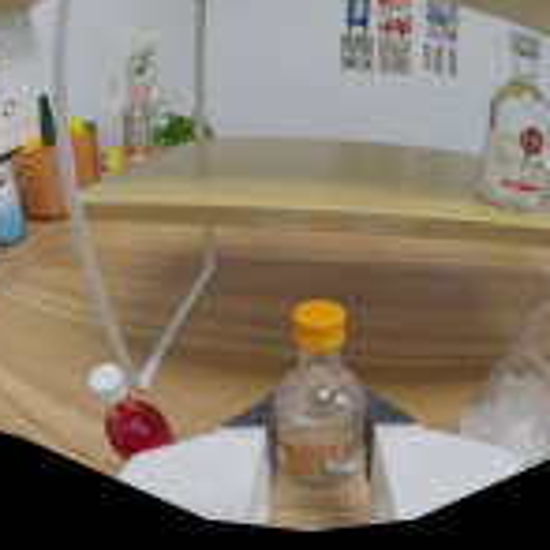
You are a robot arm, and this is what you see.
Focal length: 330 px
### Work out how far point (480, 31) is from the camera's viewpoint. (Unit: cm) A rough figure will do. Just the number.
123

### Give the depth of point (488, 46) relative to the camera. (Unit: cm) A rough figure will do. Just the number.
127

### what is distance between point (495, 5) and point (465, 289)
(Unit: cm) A rough figure will do. Just the number.
32

